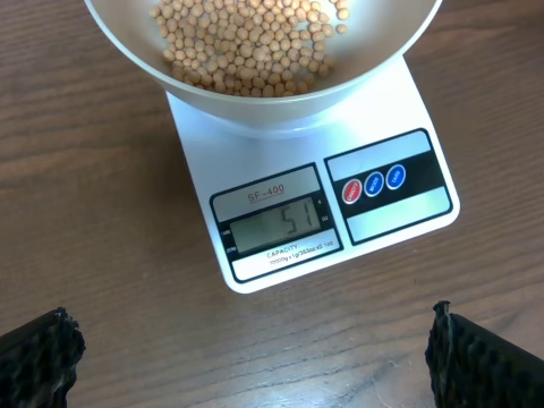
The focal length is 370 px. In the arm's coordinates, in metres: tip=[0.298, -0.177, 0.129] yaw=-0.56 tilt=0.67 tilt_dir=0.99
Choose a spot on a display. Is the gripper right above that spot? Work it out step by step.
Display: at (277, 221)
Going straight down, the gripper lands at: (250, 305)
Error right in the picture ≈ 0.015 m
Error up in the picture ≈ 0.050 m
Picture right, in the arm's axes = (cos(yaw), sin(yaw)) = (cos(-0.56), sin(-0.56)) = (0.847, -0.531)
Picture up, in the arm's axes = (-sin(yaw), cos(yaw)) = (0.531, 0.847)
Move = error right × picture right + error up × picture up = 0.015 × (0.847, -0.531) + 0.050 × (0.531, 0.847) = (0.039, 0.034) m
Goal = tip + move = (0.298, -0.177) + (0.039, 0.034) = (0.337, -0.143) m
Distance to move = √(0.039² + 0.034²) = 0.052 m
Lined up (within 0.02 m)? 0.052 ≥ 0.02, so no
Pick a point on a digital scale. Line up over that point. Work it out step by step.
Digital scale: at (219, 147)
Going straight down, the gripper lands at: (250, 305)
Error right in the picture ≈ -0.021 m
Error up in the picture ≈ 0.093 m
Picture right, in the arm's axes = (cos(yaw), sin(yaw)) = (cos(-0.56), sin(-0.56)) = (0.847, -0.531)
Picture up, in the arm's axes = (-sin(yaw), cos(yaw)) = (0.531, 0.847)
Move = error right × picture right + error up × picture up = -0.021 × (0.847, -0.531) + 0.093 × (0.531, 0.847) = (0.032, 0.090) m
Goal = tip + move = (0.298, -0.177) + (0.032, 0.090) = (0.330, -0.087) m
Distance to move = √(0.032² + 0.090²) = 0.096 m
Lined up already (within 0.02 m)? 0.096 ≥ 0.02, so no
